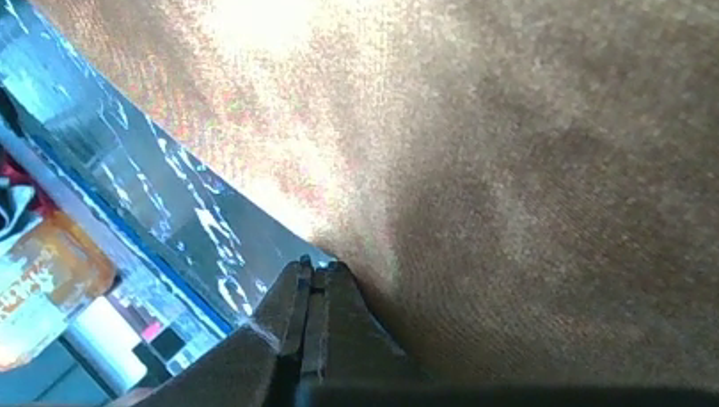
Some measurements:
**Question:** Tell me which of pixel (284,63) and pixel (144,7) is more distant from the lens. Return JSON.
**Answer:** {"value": "pixel (144,7)"}

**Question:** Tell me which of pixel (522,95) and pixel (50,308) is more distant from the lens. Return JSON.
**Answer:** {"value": "pixel (50,308)"}

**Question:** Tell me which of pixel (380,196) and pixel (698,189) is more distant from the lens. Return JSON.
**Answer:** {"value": "pixel (380,196)"}

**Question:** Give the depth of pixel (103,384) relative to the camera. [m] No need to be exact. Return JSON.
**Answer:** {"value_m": 2.27}

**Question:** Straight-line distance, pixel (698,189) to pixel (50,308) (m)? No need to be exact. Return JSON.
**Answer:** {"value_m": 0.78}

